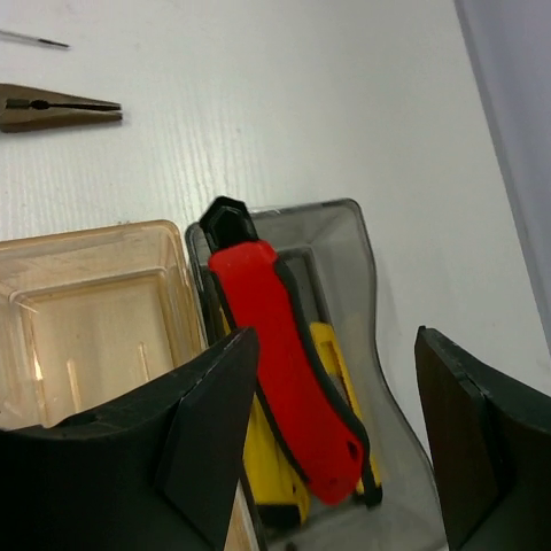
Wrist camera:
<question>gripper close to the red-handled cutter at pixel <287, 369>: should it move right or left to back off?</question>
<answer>right</answer>
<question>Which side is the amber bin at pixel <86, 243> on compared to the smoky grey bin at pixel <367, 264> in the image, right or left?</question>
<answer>left</answer>
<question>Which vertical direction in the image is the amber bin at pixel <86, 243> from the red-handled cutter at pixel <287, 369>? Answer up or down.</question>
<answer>up</answer>
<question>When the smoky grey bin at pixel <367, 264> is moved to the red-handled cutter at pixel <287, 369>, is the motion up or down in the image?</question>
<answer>down</answer>
